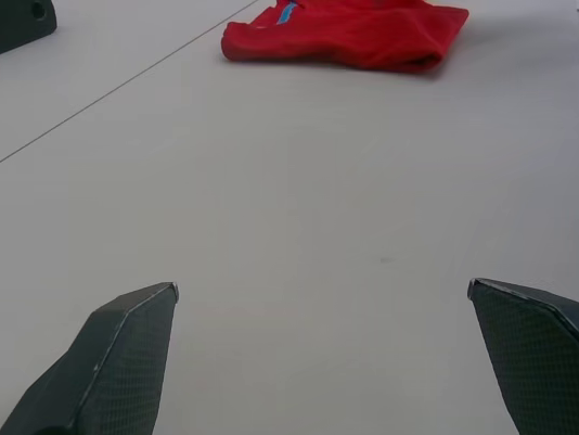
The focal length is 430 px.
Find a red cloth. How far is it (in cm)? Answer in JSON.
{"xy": [393, 38], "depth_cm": 38.2}
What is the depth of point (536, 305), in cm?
7.6
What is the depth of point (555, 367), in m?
0.070
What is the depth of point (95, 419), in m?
0.059
